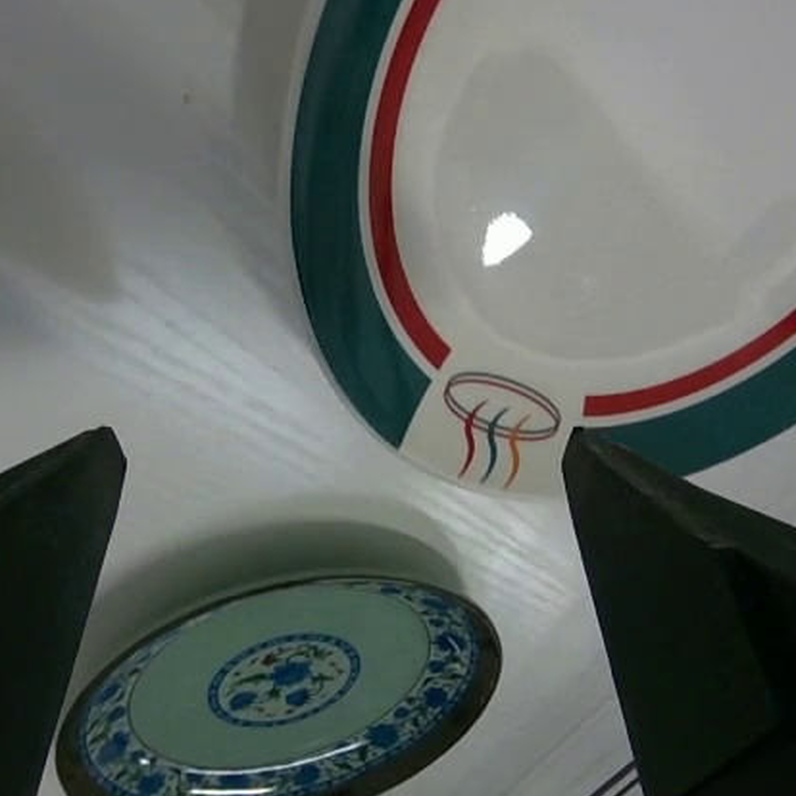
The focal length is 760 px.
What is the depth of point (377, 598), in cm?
24.7
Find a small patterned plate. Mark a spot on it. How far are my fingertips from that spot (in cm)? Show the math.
Where the fingertips would meet: at (338, 444), depth ≈ 14.9 cm
Small patterned plate: at (308, 695), depth ≈ 27.3 cm
Forward = object depth - fingertip depth = 27.3 - 14.9 = 12.4 cm
Right of the fingertips ≈ -1.7 cm
Down from the fingertips ≈ 10.7 cm
Distance = √(forward² + right² + down²) = √(12.4² + (-1.7)² + 10.7²) = 16.5 cm
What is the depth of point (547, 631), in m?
0.300
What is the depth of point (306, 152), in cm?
13.9
